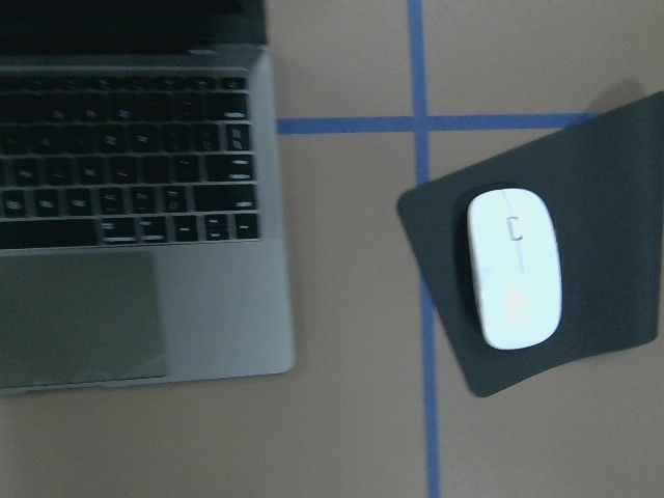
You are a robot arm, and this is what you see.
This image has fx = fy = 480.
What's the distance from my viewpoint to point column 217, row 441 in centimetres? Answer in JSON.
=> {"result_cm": 36.2}
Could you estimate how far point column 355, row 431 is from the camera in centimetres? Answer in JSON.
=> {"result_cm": 37.5}
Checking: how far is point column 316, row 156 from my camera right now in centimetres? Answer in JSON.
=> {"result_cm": 34.3}
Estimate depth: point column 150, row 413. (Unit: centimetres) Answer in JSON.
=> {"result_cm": 34.9}
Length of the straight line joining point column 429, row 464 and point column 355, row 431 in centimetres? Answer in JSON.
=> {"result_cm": 6.6}
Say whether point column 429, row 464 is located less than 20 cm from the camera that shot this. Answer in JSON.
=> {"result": false}
